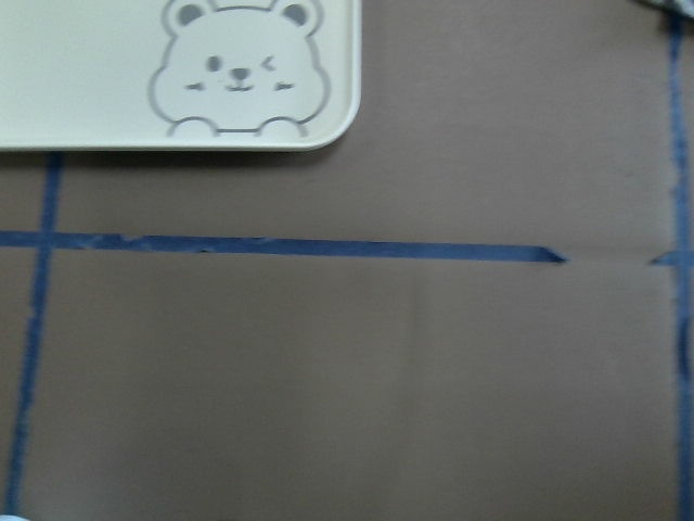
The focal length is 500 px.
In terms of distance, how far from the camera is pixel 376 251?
31.1cm

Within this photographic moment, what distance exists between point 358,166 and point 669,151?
201mm

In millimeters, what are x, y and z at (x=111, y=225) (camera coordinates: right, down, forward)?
(-147, -21, 310)

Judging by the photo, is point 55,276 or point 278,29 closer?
point 55,276

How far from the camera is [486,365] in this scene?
30.5 cm

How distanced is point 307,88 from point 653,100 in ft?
0.74

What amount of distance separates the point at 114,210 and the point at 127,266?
0.04m

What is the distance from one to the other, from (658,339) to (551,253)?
0.08 meters

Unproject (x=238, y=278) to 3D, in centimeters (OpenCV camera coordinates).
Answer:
(-6.8, 1.2, 30.8)

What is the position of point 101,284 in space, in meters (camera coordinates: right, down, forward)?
(-0.151, 0.016, 0.306)

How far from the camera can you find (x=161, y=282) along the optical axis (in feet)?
1.01

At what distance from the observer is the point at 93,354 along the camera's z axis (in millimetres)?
301

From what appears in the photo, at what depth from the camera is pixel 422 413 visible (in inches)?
11.83

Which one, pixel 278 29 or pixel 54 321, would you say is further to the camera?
pixel 278 29

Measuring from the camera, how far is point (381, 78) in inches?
12.79

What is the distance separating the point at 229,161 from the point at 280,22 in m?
0.10

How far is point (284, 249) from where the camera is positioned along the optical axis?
31.0 centimetres

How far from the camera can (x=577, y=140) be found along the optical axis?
322 millimetres

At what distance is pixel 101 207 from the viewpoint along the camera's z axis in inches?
12.25

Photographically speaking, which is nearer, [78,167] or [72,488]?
[72,488]

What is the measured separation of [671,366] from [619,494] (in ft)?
0.27
